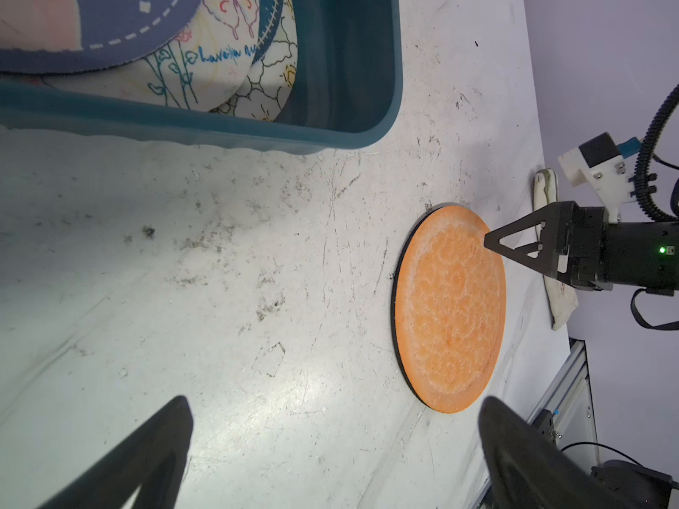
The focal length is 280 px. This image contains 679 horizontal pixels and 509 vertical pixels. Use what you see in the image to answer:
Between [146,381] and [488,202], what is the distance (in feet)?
1.316

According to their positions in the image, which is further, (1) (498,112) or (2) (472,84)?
(1) (498,112)

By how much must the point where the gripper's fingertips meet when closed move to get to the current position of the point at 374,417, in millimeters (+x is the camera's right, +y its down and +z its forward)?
(30, 87, 160)

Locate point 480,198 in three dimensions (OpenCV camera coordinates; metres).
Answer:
(0.183, -0.068, 0.370)

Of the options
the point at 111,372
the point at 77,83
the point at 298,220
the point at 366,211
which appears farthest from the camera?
the point at 366,211

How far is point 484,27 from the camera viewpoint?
0.389 m

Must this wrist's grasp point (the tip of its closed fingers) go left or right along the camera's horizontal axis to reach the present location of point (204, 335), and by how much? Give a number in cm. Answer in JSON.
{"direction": "left", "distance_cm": 8.4}

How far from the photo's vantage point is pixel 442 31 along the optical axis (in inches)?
13.05

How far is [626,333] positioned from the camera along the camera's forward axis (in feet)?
1.771

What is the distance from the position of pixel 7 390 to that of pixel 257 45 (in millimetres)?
215

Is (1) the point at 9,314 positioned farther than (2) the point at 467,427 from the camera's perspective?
No

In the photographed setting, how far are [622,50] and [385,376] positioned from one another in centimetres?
58.7

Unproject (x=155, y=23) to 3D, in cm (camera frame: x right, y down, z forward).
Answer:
(-9.2, -10.9, 14.3)

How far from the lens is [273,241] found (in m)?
0.206

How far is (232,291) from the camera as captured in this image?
0.188m

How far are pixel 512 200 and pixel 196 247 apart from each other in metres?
0.432

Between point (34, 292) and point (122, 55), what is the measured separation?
0.113 meters

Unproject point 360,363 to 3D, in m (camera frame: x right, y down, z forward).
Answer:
(0.018, 0.088, 0.248)

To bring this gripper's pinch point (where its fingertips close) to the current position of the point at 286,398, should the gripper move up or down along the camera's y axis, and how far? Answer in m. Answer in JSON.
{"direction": "down", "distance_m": 0.048}

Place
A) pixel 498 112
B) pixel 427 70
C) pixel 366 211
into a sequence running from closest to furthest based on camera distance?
pixel 366 211 < pixel 427 70 < pixel 498 112

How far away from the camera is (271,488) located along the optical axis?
0.200 metres

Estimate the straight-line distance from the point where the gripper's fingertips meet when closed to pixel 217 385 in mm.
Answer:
119

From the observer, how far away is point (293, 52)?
0.682 ft

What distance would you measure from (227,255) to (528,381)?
475 millimetres

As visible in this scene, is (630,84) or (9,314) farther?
(630,84)

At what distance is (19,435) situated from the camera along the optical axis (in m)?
0.132

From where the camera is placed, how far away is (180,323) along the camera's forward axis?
0.561 feet
